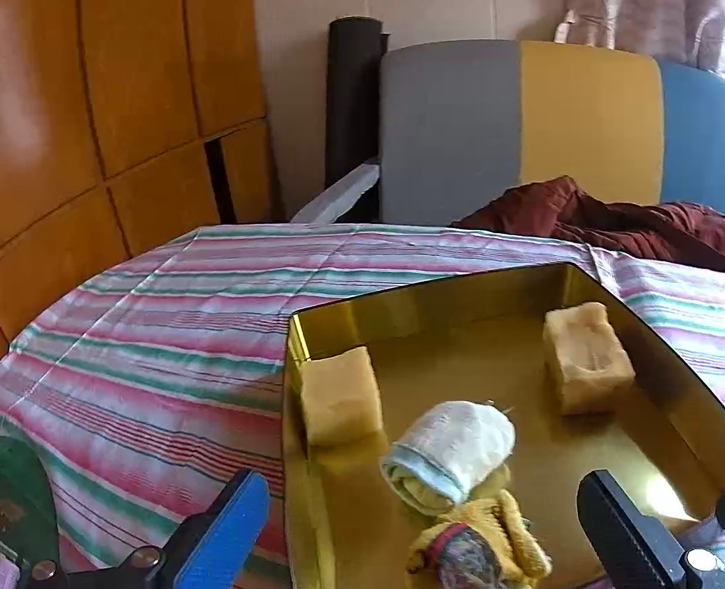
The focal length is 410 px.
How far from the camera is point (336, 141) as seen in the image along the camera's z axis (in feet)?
3.815

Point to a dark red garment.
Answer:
[643, 224]

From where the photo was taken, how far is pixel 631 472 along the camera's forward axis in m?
0.209

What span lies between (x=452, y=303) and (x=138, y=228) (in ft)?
2.796

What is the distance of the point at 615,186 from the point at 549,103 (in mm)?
267

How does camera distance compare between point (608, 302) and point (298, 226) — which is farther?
point (298, 226)

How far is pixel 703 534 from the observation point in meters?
0.128

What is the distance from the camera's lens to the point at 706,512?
0.163m

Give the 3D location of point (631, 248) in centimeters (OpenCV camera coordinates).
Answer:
(40.7, -8.5, 52.8)

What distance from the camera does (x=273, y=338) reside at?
414mm

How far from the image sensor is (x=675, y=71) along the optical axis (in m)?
0.715

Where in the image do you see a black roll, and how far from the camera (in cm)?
(352, 98), 110.4 cm

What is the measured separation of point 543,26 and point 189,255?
116.2 centimetres

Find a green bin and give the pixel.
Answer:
(14, 489)

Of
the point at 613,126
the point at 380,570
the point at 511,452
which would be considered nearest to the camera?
the point at 380,570

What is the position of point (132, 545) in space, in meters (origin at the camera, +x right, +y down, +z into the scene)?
(-0.175, 0.168, 0.218)

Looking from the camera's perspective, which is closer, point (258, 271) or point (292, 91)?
point (258, 271)

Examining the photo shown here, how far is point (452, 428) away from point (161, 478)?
22.9 cm

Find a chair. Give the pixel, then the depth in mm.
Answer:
[564, 124], 868 mm

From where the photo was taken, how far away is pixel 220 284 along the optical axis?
21.61 inches

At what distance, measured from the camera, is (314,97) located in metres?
1.319
